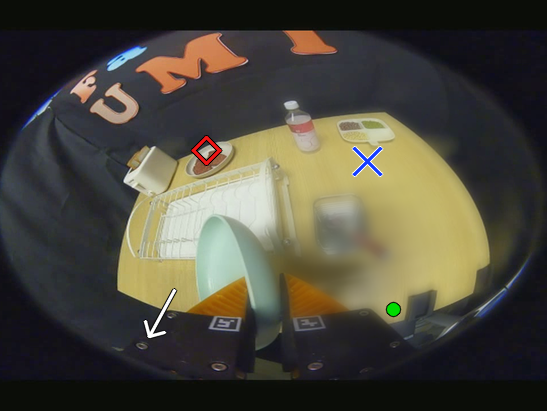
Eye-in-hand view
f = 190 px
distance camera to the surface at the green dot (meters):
0.22
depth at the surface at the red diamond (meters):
0.63
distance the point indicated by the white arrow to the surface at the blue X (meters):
0.50
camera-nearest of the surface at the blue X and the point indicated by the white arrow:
point indicated by the white arrow
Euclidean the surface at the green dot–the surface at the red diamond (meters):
0.75
